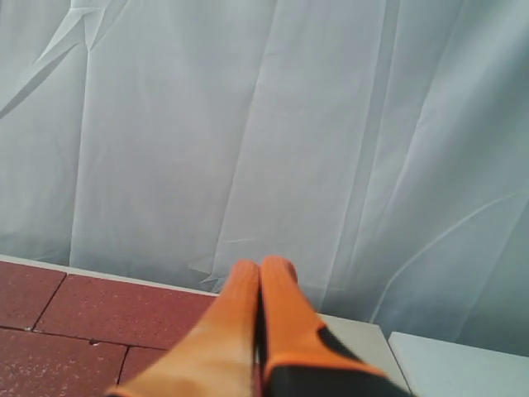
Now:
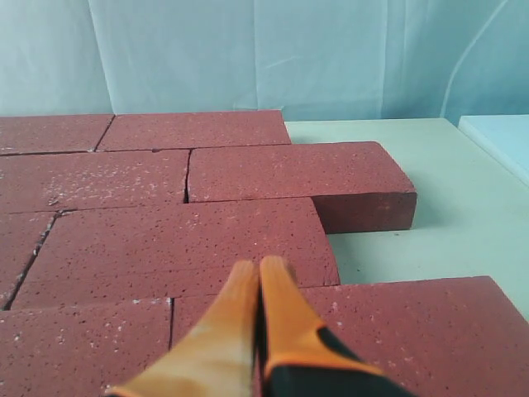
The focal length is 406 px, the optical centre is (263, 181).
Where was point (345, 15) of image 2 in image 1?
[307, 216]
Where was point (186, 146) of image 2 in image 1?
[126, 339]
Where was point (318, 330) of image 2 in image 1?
on the gripper
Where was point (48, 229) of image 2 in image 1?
out of view
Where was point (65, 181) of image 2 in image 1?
out of view
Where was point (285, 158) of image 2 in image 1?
hidden
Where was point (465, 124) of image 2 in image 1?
[395, 338]
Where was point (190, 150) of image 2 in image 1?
[129, 345]
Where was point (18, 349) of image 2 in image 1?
out of view
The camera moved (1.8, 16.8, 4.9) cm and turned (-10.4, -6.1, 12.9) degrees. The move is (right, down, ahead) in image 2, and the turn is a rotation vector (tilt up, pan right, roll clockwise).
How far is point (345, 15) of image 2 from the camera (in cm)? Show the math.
Same point in image 1: (307, 216)
Lens distortion: small
With the camera's turn undone = (307, 216) rotated by (10.4, 6.1, -12.9) degrees = (350, 127)
Parallax in y = 127 − 15 = 112 px
Pixels from centre = 127 − 181 = -54 px
Depth = (focal length × move down − pixels from centre × move ahead) ÷ parallax = (406 × 16.8 − (-54) × 4.9) ÷ 112 = (6820.8 − (-264.6)) ÷ 112 = 7085.4 ÷ 112 = 63.3 cm
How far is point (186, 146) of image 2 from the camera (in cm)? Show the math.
Same point in image 1: (126, 339)
Lens distortion: small
With the camera's turn undone = (126, 339) rotated by (10.4, 6.1, -12.9) degrees = (206, 276)
Parallax in y = 276 − 146 = 130 px
Pixels from centre = 276 − 181 = 95 px
Depth = (focal length × move down − pixels from centre × move ahead) ÷ parallax = (406 × 16.8 − 95 × 4.9) ÷ 130 = (6820.8 − 465.5) ÷ 130 = 6355.3 ÷ 130 = 48.9 cm
